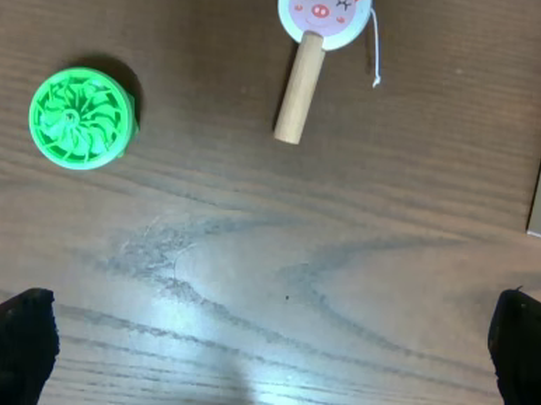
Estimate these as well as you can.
- If this picture were rotated 180 degrees, would the white face disc end up to the right or left of the green toy?
- left
- Which side of the green toy, right or left in the image, would need padding to protect it from a sideways knock against the white face disc?
- right
- Looking from the bottom of the picture upward, is the white face disc seen later than the green toy?
- yes
